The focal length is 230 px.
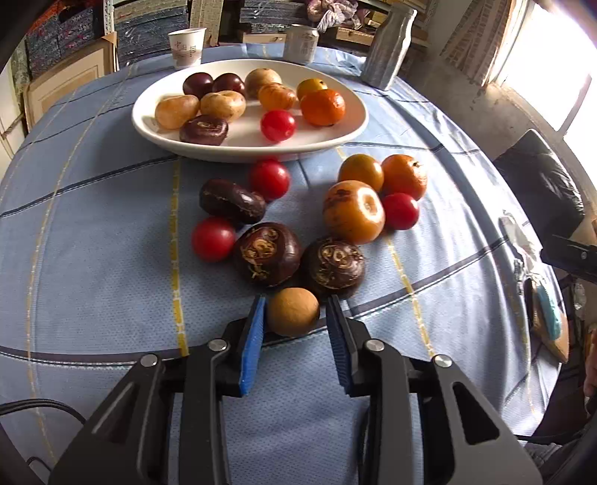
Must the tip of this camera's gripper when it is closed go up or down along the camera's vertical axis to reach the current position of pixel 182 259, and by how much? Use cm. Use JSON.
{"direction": "up", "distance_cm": 2.6}

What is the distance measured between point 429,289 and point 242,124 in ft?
0.746

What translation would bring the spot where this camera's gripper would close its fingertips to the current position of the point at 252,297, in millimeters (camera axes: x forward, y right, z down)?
(3, -25, -4)

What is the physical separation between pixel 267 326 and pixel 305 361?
3.0cm

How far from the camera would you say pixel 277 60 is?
369mm

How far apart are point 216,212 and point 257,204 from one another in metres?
0.024

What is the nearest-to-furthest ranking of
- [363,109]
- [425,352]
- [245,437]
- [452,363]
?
[452,363], [245,437], [425,352], [363,109]

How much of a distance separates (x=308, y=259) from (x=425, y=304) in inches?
3.95

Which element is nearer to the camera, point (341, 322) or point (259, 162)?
point (341, 322)

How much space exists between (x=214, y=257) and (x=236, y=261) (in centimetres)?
1.3

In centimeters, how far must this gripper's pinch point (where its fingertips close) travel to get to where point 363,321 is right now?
4.6

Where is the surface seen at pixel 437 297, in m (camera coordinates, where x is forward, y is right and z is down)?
(0.156, 0.114, 0.041)

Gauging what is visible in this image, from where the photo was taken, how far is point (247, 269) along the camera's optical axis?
0.123 m

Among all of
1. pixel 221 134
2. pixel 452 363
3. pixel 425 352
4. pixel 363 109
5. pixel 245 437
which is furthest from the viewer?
pixel 363 109

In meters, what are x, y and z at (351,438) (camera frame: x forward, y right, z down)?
(0.098, 0.033, 0.115)

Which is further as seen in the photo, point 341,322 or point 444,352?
point 444,352

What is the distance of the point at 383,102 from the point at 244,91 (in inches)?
10.19

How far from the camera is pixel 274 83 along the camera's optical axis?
0.202m

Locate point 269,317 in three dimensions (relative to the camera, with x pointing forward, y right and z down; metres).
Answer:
(0.116, -0.014, 0.038)

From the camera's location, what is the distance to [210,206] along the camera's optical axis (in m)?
0.124

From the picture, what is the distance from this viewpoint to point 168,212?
0.492ft

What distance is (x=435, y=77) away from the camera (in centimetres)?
103.5

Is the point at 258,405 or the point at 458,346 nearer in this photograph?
the point at 258,405

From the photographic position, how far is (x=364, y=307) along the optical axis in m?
0.142

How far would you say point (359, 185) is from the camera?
0.143 m

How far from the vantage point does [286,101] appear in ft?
0.660

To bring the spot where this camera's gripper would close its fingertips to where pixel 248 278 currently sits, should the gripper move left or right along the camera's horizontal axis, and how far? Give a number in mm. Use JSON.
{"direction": "left", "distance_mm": 26}
